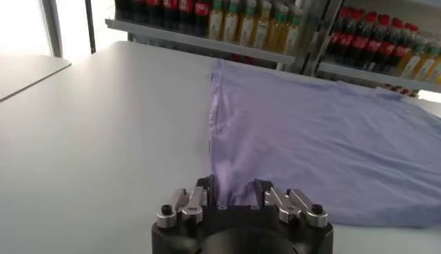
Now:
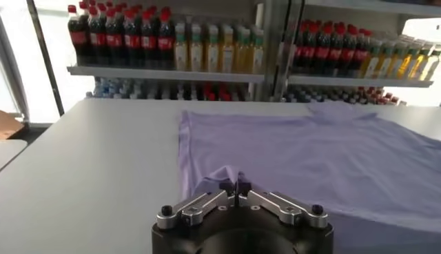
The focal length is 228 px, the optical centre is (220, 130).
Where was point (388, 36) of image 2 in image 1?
[436, 35]
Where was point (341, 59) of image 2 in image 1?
[379, 52]
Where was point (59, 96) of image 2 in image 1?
[94, 46]
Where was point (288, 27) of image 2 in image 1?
[329, 8]
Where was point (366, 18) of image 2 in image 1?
[416, 14]
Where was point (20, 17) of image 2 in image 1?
out of view
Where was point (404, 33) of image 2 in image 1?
out of view
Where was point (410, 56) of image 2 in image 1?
out of view
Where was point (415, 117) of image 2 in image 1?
out of view
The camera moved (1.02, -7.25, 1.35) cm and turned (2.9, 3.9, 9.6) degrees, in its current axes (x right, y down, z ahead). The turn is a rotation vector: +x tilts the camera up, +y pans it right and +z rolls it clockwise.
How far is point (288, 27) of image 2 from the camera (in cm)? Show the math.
In image 1: (329, 8)
Lens distortion: small
Without the rotation = (329, 8) rotated by (-2.9, -3.9, -9.6) degrees = (288, 11)
Shift in y = 11 - 27 = -16 px
Pixels from centre = 11 - 130 = -119 px
Depth = (focal length * move down - pixels from centre * move ahead) / shift = (228 * (-7.25) - (-119) * 1.35) / (-16) = (-1653 - (-160.65)) / (-16) = -1492.35 / (-16) = 93.3 cm
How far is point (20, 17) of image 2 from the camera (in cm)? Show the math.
In image 1: out of view, so can't triangulate
Depth: about 141.7 cm
